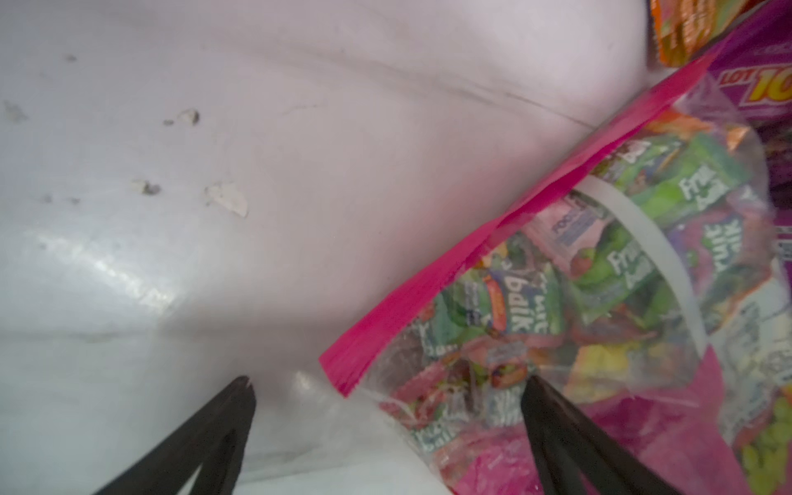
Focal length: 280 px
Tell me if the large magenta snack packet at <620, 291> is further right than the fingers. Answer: yes
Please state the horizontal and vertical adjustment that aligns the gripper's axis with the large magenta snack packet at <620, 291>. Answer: 8.6 centimeters to the right; 2.5 centimeters up
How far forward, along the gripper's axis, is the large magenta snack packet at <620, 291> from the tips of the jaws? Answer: 2.1 centimeters
